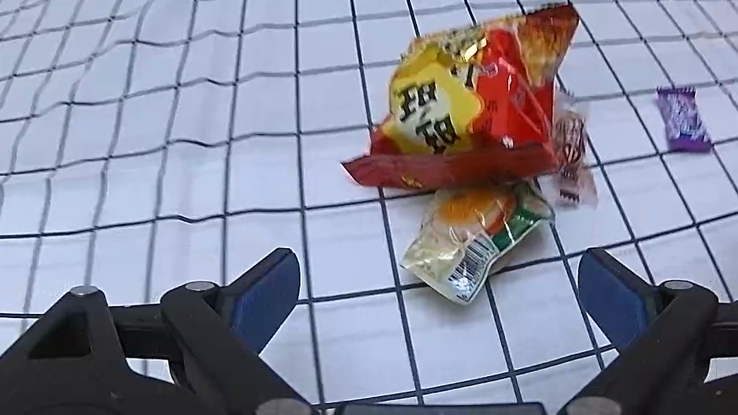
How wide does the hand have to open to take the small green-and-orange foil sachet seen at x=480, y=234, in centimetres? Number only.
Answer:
5
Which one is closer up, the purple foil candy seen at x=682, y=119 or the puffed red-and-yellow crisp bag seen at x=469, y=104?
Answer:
puffed red-and-yellow crisp bag
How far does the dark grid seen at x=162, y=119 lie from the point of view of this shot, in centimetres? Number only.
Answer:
26
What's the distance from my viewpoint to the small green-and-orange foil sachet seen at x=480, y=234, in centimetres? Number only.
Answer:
19
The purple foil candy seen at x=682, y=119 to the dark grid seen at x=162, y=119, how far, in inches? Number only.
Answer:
12
